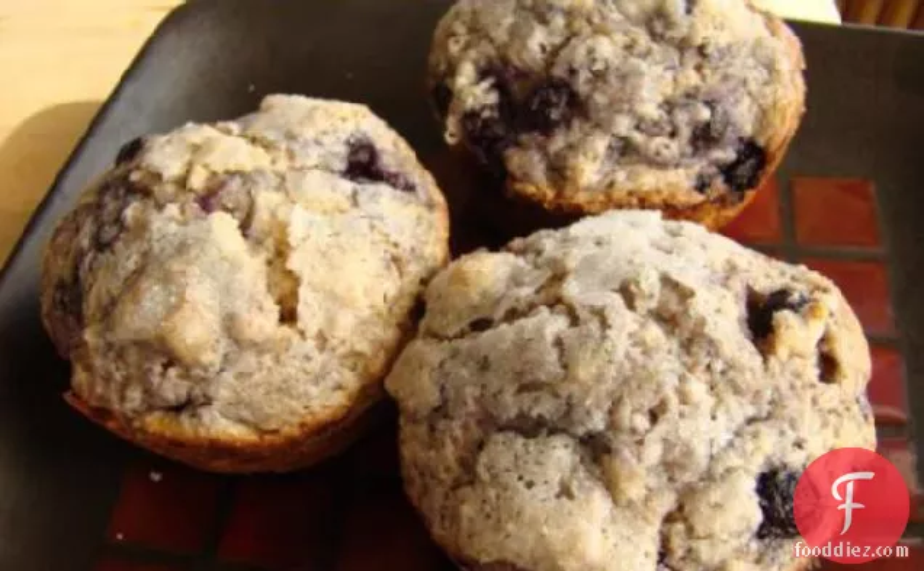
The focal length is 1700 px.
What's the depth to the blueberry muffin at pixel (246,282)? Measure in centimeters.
28.4 centimeters.

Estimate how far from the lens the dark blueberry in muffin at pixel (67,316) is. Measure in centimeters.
29.6 centimeters, roughly.

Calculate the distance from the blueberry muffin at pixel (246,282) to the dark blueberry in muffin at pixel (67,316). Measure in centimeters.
The distance is about 3.5 centimeters.

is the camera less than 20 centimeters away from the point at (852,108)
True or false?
false

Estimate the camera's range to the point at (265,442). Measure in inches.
Around 11.2 inches.

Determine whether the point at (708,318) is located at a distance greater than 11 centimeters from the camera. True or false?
true

